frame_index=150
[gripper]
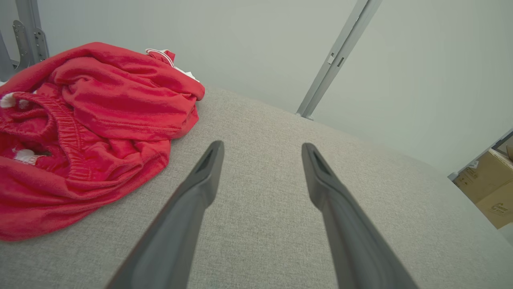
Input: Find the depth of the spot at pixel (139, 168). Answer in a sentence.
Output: Its depth is about 175 millimeters.
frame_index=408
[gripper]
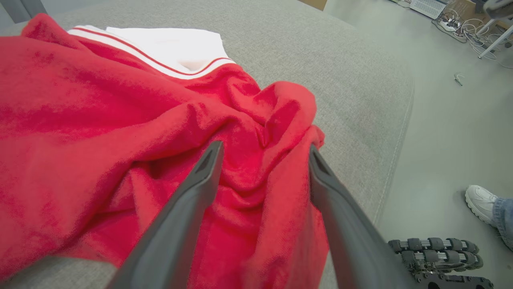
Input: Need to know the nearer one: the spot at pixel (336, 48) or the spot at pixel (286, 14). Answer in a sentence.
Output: That would be the spot at pixel (336, 48).
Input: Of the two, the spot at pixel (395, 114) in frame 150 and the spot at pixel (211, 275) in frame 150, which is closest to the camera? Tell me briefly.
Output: Should be the spot at pixel (211, 275) in frame 150.
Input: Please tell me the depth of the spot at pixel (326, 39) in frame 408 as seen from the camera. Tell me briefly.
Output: Roughly 287 millimeters from the viewpoint.
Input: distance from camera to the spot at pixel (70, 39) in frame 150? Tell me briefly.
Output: Looks like 561 millimeters.
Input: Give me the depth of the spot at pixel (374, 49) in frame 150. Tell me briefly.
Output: Looks like 656 millimeters.
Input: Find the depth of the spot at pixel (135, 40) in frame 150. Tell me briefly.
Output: Somewhere near 572 millimeters.
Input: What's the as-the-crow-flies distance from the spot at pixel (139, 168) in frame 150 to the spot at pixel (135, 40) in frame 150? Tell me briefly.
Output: About 567 millimeters, straight-line.
